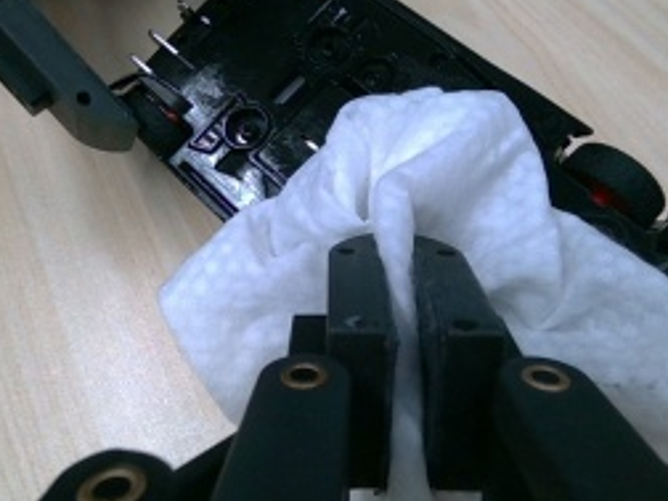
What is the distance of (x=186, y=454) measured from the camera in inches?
5.17

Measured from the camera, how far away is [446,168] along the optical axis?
94 millimetres

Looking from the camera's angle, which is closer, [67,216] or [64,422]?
[64,422]

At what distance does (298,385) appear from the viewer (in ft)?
0.212

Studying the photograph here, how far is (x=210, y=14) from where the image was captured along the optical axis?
0.146 meters

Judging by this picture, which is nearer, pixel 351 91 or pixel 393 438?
pixel 393 438

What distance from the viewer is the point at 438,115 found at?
0.096 m

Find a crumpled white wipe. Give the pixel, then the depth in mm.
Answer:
[462, 213], 98 mm

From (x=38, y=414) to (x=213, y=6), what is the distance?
11.1 cm

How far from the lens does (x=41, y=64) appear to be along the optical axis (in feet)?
0.406

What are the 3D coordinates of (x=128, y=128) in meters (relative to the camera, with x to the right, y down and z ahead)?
(-0.046, -0.028, 0.129)

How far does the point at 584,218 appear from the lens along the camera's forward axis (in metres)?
0.098

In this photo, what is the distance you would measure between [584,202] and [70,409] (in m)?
0.124

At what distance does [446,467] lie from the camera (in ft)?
0.244

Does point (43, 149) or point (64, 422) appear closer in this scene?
point (64, 422)

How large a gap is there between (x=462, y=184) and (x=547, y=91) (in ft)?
0.304

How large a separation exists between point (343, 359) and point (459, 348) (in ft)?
0.046

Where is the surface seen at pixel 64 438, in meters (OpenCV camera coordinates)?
(-0.064, 0.045, 0.136)
